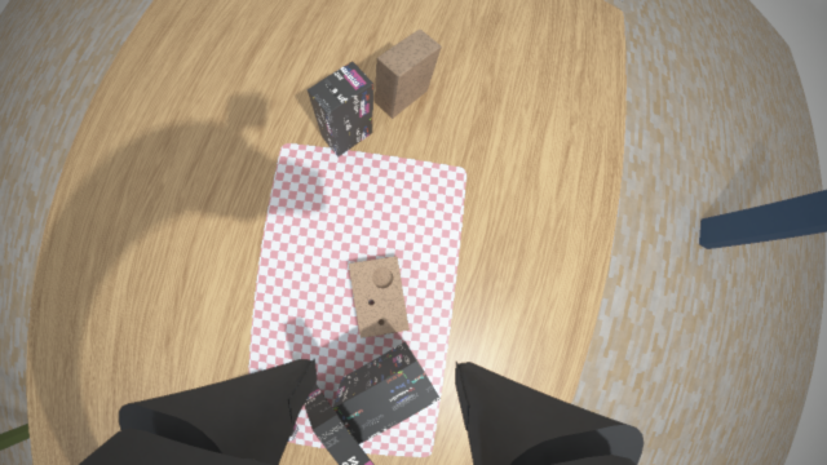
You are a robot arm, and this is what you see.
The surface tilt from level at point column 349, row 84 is 0°.
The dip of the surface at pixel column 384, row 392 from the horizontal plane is 0°.
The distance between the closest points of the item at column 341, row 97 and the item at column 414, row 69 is 1.1 in.
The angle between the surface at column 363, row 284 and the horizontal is 0°.
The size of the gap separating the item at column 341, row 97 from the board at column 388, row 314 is 4.8 in.
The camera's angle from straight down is 10°.
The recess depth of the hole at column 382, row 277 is 0.3 in.
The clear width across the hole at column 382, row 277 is 0.9 in.
